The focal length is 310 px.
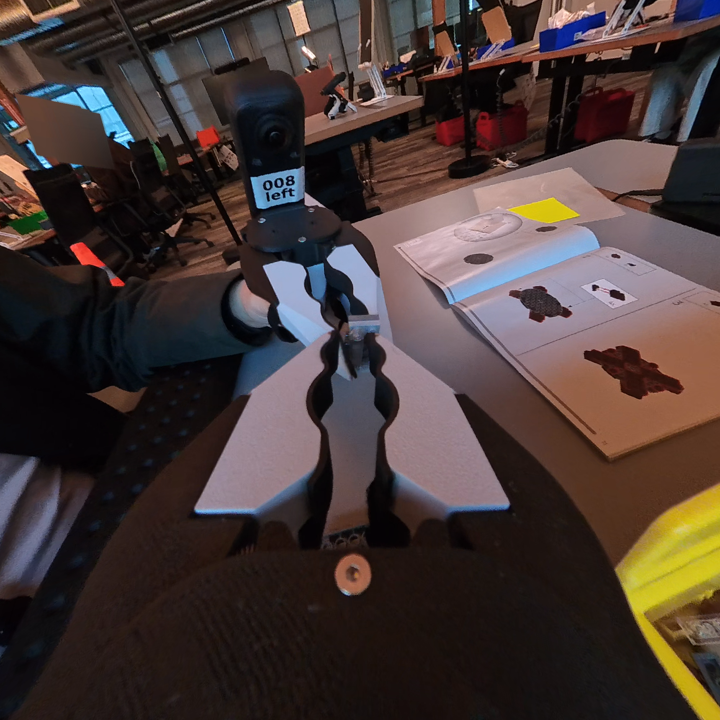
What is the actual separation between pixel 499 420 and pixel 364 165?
4.293 metres

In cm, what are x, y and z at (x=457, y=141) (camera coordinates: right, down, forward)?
(123.0, -274.5, 386.7)

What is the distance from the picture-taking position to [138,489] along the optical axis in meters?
0.232

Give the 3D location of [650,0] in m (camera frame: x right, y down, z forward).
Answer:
(1.478, -1.831, 1.569)

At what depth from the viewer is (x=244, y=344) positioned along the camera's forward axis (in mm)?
337

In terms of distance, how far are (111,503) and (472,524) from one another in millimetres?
270

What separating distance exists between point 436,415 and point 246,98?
0.197 meters

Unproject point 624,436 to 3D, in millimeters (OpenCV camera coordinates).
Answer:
(160, 46, 188)

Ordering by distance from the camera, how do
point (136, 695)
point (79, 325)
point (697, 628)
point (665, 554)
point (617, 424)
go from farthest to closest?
point (79, 325) → point (617, 424) → point (697, 628) → point (665, 554) → point (136, 695)

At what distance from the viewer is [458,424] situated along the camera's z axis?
0.084m

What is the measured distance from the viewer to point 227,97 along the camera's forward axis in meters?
0.172

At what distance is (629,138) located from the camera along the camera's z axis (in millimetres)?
2446

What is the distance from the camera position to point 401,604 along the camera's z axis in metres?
0.047

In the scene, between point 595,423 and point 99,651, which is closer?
point 99,651

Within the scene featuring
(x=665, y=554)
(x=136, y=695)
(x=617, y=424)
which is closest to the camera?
(x=136, y=695)

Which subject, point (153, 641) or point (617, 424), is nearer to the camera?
point (153, 641)

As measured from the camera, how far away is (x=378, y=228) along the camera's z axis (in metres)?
0.541

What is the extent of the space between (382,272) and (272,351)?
0.184 metres

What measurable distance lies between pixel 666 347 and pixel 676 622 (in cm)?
18.0

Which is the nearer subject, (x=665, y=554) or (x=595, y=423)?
(x=665, y=554)

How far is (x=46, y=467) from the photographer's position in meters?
0.311

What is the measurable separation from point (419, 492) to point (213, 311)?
1.015 ft

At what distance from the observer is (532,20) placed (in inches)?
129.66
